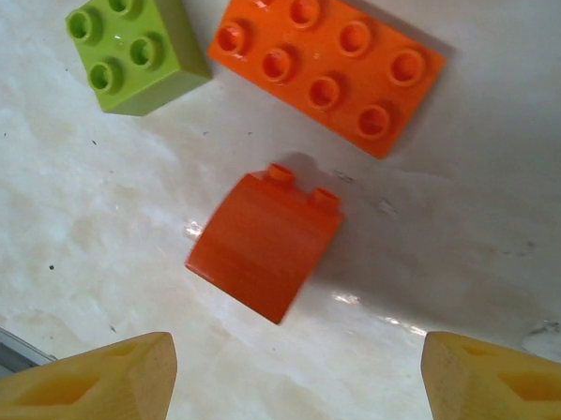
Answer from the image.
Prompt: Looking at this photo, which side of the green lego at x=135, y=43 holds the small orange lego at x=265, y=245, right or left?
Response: right

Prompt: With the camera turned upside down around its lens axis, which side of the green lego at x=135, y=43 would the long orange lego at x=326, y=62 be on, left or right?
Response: left

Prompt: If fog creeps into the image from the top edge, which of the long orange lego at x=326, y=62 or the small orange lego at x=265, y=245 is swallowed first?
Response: the long orange lego

